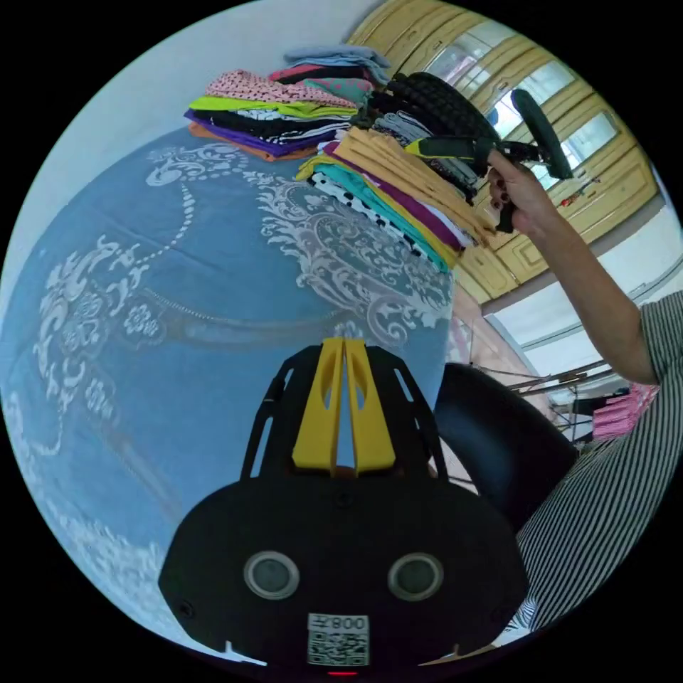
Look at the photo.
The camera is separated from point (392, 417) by 8 cm.
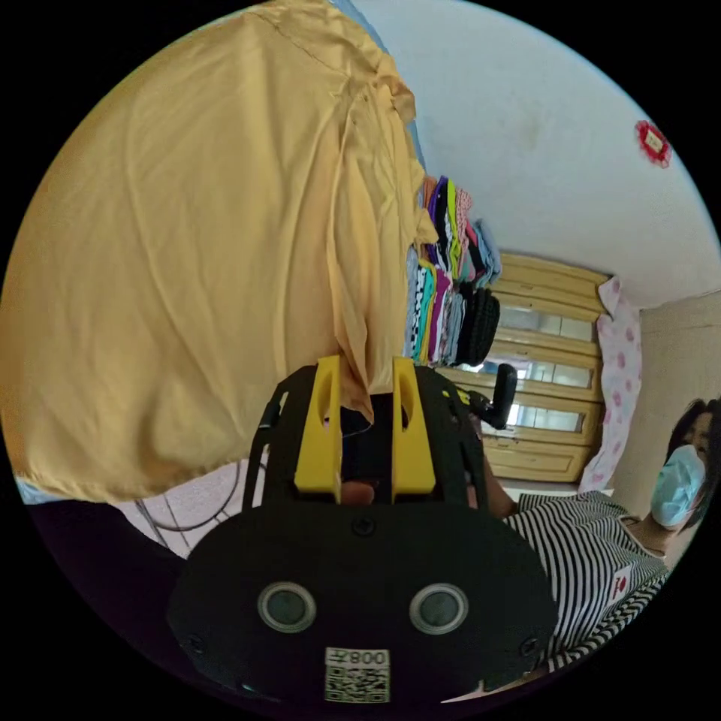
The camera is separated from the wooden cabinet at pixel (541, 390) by 148 cm.
